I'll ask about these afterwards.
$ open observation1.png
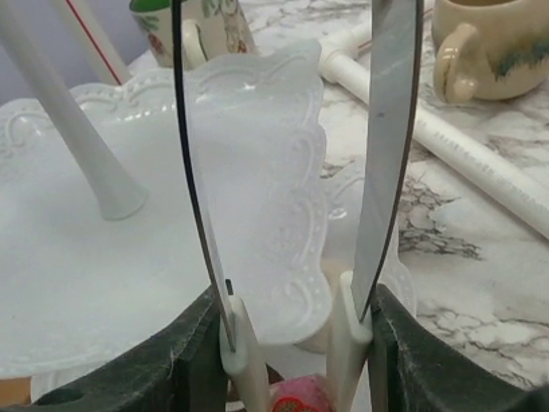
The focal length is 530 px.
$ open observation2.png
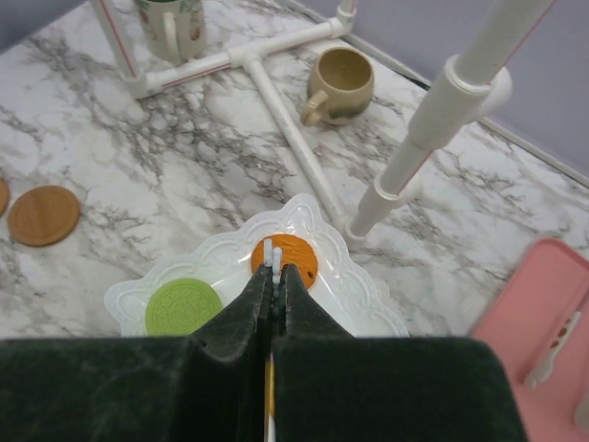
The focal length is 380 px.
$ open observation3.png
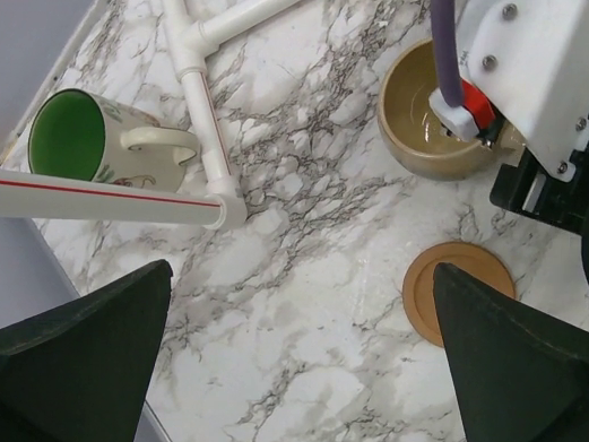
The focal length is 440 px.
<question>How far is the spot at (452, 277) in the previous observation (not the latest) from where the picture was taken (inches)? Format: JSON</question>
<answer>{"value_in": 20}</answer>
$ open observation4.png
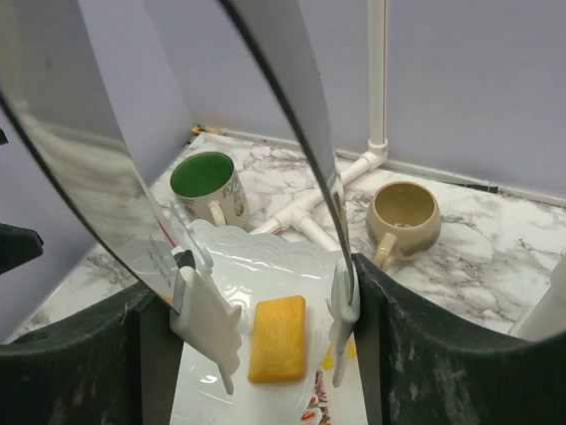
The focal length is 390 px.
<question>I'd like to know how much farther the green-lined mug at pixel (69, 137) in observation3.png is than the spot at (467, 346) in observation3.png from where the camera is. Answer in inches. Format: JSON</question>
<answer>{"value_in": 13}</answer>
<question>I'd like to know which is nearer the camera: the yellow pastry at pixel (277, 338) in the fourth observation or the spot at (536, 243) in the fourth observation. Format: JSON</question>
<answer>{"value": "yellow pastry at pixel (277, 338) in the fourth observation"}</answer>
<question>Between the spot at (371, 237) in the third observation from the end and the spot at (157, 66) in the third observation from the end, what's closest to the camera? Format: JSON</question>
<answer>{"value": "spot at (371, 237) in the third observation from the end"}</answer>
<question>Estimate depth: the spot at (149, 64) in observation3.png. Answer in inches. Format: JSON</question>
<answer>{"value_in": 21}</answer>
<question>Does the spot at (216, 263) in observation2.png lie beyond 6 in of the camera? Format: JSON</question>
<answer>{"value": true}</answer>
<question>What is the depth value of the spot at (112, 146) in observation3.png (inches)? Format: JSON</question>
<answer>{"value_in": 16}</answer>
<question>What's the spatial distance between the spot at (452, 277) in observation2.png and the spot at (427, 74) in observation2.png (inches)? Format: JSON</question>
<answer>{"value_in": 15}</answer>
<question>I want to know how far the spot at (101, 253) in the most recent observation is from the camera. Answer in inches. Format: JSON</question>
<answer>{"value_in": 27}</answer>
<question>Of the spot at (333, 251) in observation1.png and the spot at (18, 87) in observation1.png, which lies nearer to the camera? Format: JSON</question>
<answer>{"value": "spot at (333, 251) in observation1.png"}</answer>
